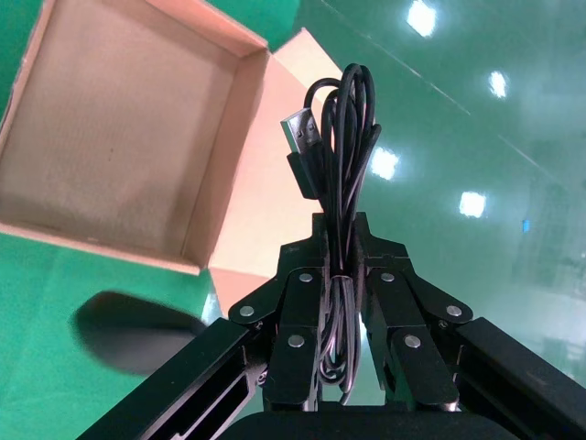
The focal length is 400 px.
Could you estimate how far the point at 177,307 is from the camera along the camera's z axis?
0.425m

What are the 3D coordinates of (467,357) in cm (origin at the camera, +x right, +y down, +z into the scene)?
(4.0, 3.2, 8.9)

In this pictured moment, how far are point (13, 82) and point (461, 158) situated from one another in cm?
65.3

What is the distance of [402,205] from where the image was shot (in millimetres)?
623

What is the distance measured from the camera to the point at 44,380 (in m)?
0.361

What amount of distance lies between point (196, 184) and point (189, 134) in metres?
0.052

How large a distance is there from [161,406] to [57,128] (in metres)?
0.343

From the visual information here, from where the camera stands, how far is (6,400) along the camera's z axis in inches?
13.65

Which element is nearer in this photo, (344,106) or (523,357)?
(523,357)

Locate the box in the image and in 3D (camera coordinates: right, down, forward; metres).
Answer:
(117,137), at (-0.160, -0.075, 0.376)

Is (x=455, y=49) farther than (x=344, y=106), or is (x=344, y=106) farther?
(x=455, y=49)

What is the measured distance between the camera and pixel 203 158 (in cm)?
42.4

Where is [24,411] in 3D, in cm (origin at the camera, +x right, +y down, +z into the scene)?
(-23.2, 16.5, 35.4)

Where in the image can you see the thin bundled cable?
(343, 137)

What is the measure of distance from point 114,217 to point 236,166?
0.402 ft

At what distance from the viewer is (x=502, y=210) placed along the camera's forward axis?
0.817 m

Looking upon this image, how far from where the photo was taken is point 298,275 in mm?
115

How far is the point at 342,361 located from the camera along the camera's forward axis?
0.146 m

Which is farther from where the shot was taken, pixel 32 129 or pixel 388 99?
pixel 388 99
